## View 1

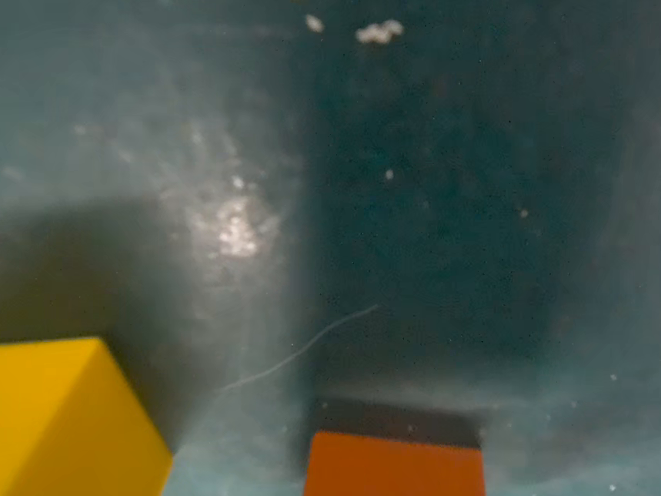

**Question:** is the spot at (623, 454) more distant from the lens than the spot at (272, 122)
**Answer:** Yes.

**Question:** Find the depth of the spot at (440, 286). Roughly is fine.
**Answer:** 7cm.

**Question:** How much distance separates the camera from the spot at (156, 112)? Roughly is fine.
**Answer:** 6cm.

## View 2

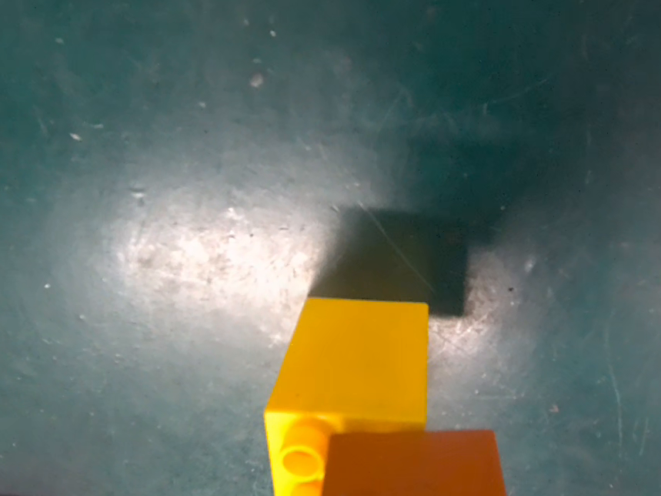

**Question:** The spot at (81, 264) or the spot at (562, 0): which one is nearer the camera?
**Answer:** The spot at (562, 0).

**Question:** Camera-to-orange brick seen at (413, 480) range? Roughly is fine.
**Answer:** 9cm.

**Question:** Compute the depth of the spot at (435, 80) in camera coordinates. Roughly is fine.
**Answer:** 11cm.

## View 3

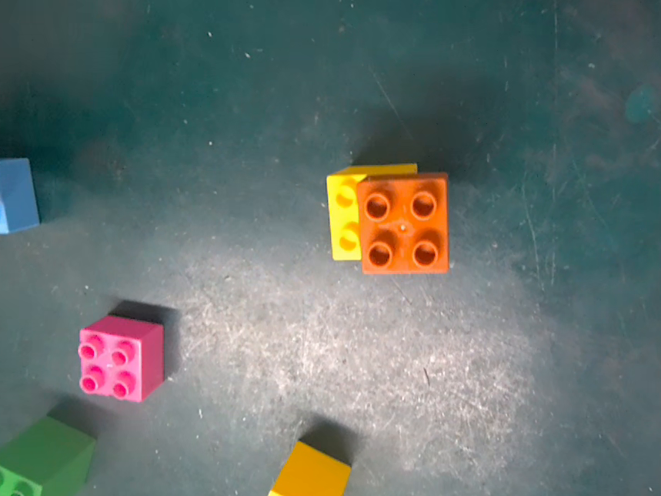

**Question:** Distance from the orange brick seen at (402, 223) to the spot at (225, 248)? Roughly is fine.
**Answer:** 11cm.

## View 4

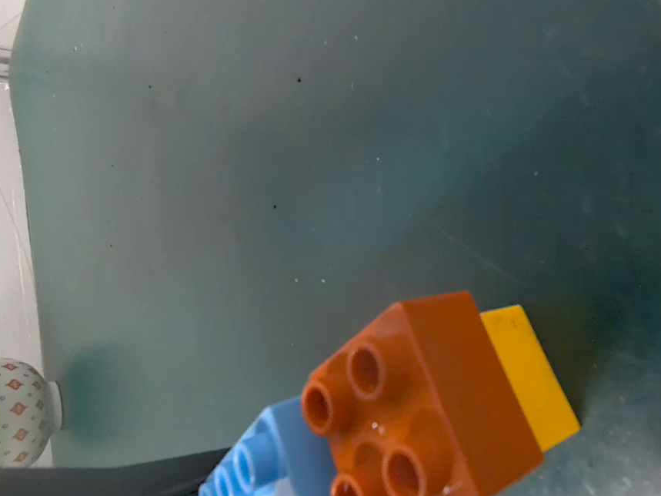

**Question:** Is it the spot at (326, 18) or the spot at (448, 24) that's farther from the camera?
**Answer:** The spot at (326, 18).

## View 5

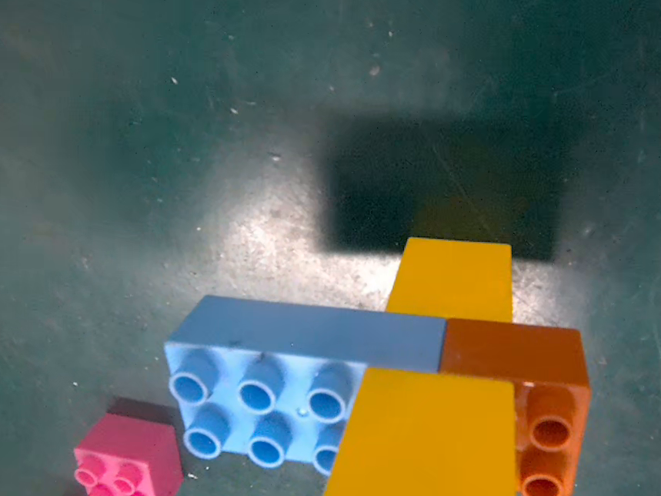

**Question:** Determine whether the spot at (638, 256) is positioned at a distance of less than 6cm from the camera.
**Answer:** No.

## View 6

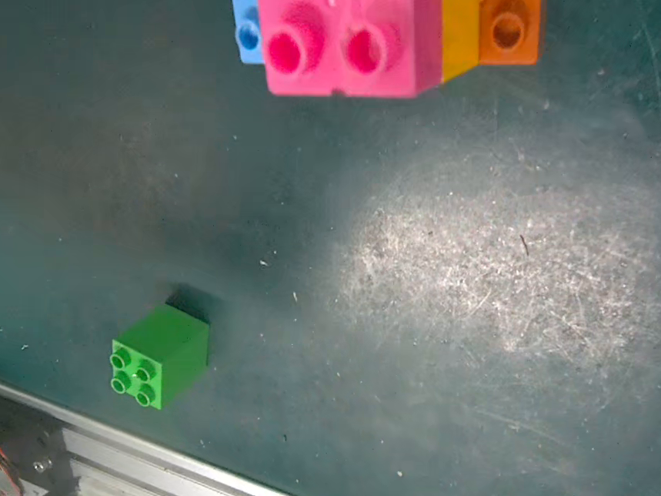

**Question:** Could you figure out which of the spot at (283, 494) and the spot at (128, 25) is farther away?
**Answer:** The spot at (283, 494).

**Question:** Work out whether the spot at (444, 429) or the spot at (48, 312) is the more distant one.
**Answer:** The spot at (48, 312).

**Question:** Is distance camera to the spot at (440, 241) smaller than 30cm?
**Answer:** Yes.

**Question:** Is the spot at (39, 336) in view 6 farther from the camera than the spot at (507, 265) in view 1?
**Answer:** Yes.

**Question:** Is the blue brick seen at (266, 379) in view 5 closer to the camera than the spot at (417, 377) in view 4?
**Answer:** No.

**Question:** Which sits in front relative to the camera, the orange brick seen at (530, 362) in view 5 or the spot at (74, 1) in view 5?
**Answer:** The orange brick seen at (530, 362) in view 5.

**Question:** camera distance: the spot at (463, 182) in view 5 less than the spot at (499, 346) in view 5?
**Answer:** No.

